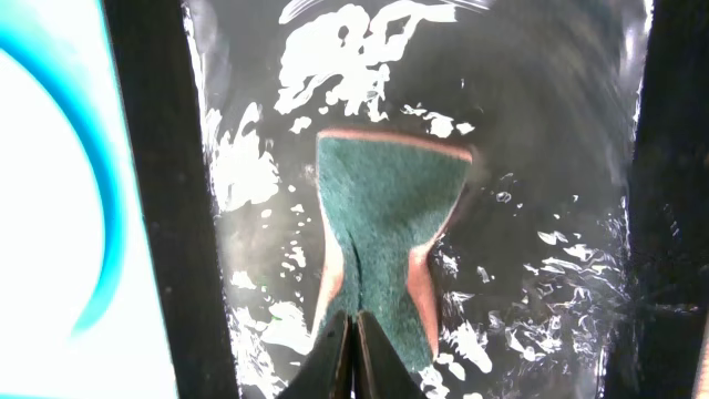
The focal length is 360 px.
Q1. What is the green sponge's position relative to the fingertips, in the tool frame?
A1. 0.015 m to the right / 0.020 m up / 0.063 m forward.

